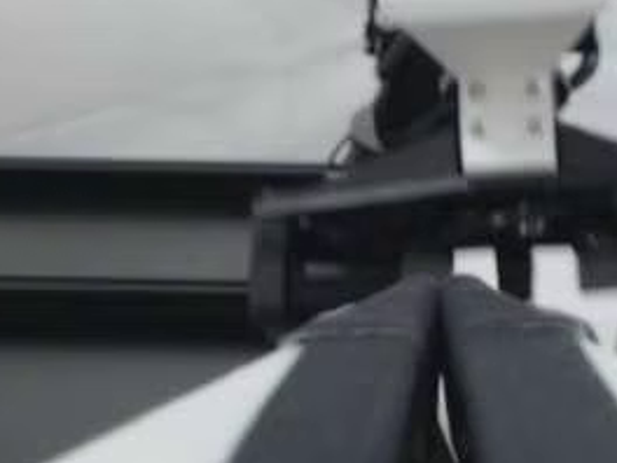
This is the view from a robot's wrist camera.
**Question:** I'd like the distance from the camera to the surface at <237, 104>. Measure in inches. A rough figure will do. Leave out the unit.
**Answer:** 37

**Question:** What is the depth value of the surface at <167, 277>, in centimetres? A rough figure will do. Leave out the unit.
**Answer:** 81

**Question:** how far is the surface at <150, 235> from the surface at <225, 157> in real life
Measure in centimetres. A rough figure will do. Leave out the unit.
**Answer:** 12

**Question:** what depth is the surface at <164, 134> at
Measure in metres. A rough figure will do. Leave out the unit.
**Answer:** 0.96

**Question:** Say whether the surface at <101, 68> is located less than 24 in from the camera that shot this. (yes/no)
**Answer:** No.

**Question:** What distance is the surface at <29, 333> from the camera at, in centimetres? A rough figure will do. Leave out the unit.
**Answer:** 77

